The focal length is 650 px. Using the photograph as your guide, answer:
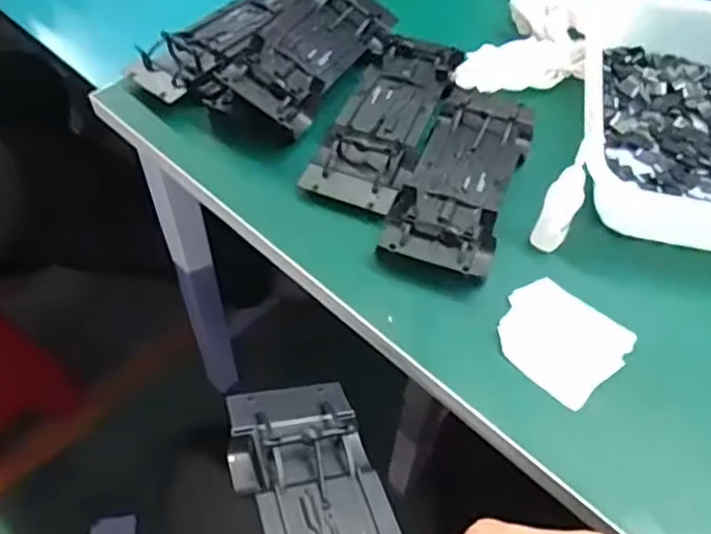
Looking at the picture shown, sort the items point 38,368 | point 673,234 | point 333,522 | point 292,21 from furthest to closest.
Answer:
1. point 38,368
2. point 292,21
3. point 673,234
4. point 333,522

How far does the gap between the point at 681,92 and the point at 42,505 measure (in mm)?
1207

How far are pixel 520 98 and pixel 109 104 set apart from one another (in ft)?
1.133

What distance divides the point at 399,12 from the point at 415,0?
2.4 centimetres

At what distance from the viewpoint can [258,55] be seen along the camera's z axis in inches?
19.81

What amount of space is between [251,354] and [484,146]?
0.715 metres

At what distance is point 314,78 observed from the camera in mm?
505

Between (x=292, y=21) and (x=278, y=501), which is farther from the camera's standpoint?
(x=292, y=21)

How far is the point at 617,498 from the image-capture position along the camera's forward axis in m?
0.369

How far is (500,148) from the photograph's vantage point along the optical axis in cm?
49.7

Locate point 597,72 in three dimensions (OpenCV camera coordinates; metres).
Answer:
(0.183, -0.146, 0.489)

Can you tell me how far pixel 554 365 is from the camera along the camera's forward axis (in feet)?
1.340

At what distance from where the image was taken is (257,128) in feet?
1.719

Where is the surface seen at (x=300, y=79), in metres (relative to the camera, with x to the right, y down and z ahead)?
(-0.043, -0.146, 0.504)

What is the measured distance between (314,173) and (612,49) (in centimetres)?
28.8

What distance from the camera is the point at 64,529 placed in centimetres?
112.6

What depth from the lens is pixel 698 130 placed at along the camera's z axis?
532 millimetres

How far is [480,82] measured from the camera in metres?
0.552

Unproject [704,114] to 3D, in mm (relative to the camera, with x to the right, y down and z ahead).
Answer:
(292, -128, 541)

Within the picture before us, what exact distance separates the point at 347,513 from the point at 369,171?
0.255 m

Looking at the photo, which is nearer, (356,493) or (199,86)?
(356,493)

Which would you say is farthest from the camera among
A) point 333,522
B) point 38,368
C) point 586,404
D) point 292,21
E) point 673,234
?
point 38,368

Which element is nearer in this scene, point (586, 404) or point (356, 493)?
point (356, 493)
